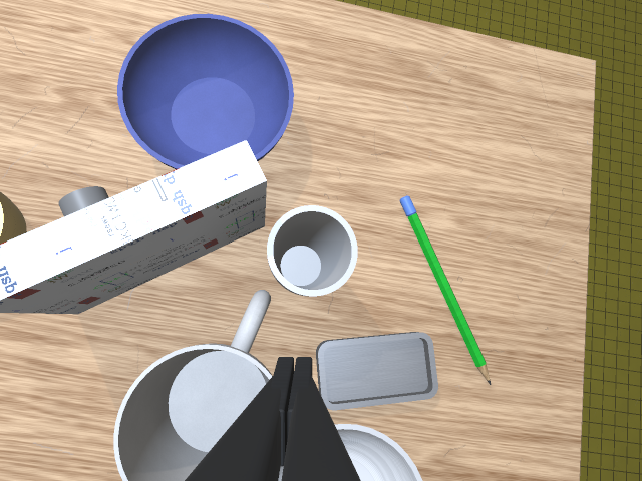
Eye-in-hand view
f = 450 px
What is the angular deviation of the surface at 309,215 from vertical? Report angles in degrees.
4 deg
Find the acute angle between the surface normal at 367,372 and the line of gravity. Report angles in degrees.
0 deg
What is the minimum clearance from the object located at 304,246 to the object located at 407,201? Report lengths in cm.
6 cm
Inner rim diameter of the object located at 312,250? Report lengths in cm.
4 cm
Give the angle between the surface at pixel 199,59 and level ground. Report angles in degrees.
46 deg
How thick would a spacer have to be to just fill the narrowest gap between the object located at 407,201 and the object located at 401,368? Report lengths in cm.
2 cm
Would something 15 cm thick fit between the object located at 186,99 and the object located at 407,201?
no
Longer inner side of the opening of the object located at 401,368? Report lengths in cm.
7 cm
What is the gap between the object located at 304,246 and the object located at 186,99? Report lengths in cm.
4 cm
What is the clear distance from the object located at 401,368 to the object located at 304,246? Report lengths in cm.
3 cm
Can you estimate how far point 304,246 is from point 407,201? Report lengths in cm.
8 cm
